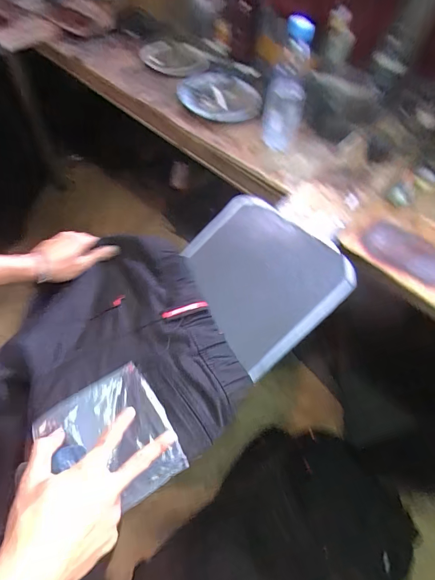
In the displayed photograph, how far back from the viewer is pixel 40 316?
509 mm

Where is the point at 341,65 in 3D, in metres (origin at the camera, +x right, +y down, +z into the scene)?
(0.319, -0.578, 0.884)

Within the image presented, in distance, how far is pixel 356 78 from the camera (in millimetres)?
838

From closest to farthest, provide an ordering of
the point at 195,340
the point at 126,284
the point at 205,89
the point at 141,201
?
the point at 195,340 → the point at 126,284 → the point at 205,89 → the point at 141,201

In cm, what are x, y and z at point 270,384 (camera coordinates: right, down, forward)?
(18.9, 33.6, 122.2)

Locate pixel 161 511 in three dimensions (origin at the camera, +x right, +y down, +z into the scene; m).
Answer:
(-0.182, 0.723, 1.121)

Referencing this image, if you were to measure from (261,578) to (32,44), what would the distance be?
1615 millimetres

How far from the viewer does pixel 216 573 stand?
888 mm

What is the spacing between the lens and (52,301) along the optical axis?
522 mm

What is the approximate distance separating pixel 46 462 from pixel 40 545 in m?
0.072

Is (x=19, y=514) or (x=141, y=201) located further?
(x=141, y=201)

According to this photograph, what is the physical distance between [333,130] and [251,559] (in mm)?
1078

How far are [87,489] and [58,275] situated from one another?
331 mm

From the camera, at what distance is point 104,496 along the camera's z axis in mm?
315

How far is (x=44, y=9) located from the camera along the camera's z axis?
984 millimetres

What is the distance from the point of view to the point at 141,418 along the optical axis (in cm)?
42.4

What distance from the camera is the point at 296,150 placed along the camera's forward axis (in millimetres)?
766

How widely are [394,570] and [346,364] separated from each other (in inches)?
21.81

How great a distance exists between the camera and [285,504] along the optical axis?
957 millimetres

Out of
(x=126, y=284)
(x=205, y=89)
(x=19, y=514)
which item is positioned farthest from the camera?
(x=205, y=89)

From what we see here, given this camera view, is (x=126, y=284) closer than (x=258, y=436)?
Yes

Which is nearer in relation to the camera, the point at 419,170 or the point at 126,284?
the point at 126,284

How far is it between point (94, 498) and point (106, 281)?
31.6 cm
